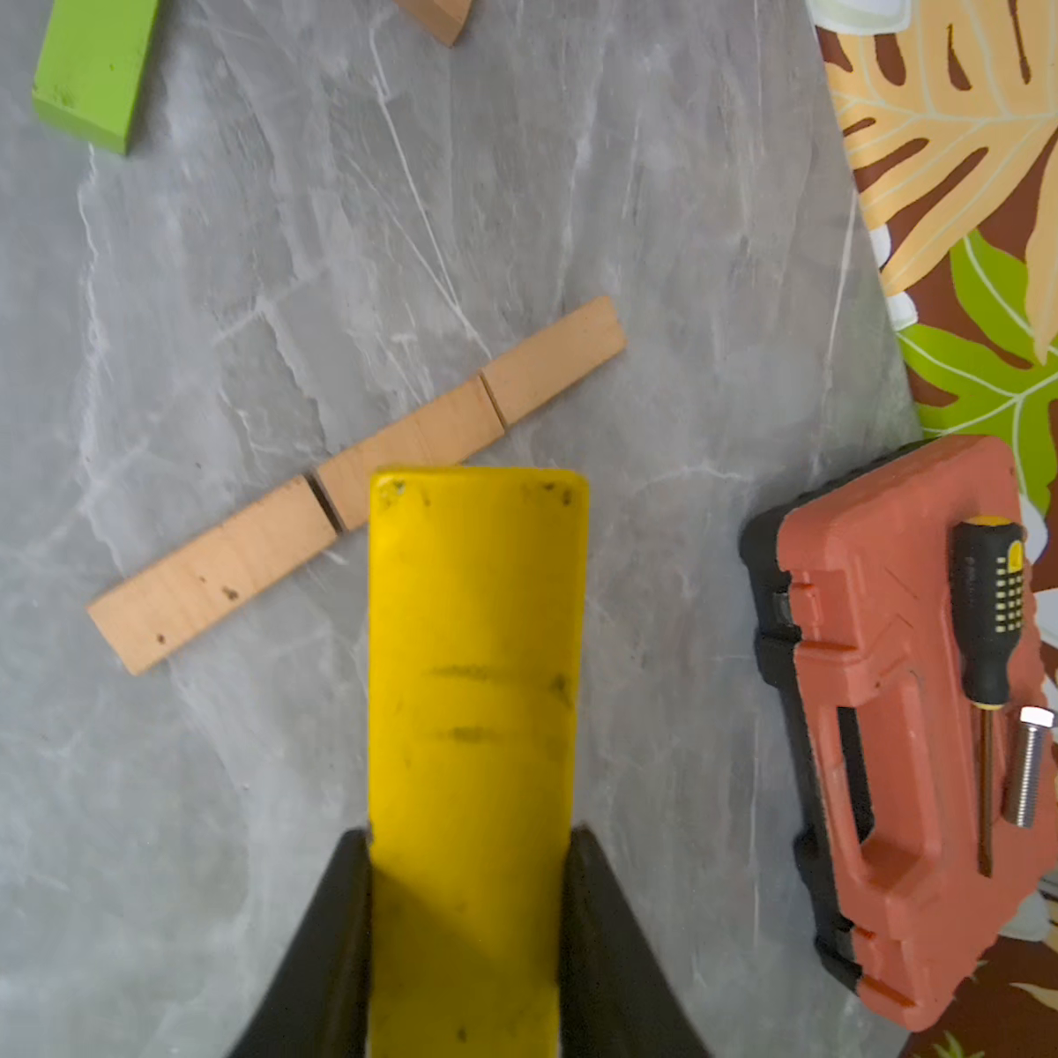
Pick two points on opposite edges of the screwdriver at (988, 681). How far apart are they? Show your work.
True span ≈ 19.3 cm
Opposite edges: (988, 517), (988, 876)
Span in the image = 876 - 517 = 359 px
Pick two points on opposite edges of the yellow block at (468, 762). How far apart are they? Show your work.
True span ≈ 2.8 cm
Opposite edges: (369, 762), (573, 763)
Span in the image = √((573 - 369)² + (763 - 762)²) = 204 px
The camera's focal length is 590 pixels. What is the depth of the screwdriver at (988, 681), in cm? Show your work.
Depth = focal length · true span / span in the image = 590 · 19.3 / 359 = 31.7 cm
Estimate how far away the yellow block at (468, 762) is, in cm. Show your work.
Depth = focal length · true span / span in the image = 590 · 2.8 / 204 = 8.1 cm
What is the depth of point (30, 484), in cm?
18.1
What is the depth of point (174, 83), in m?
0.198
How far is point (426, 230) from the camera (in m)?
0.240
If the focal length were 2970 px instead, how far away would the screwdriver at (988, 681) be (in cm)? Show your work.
Depth = focal length · true span / span in the image = 2970 · 19.3 / 359 = 159.7 cm
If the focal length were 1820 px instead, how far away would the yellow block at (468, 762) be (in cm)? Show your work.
Depth = focal length · true span / span in the image = 1820 · 2.8 / 204 = 25.0 cm
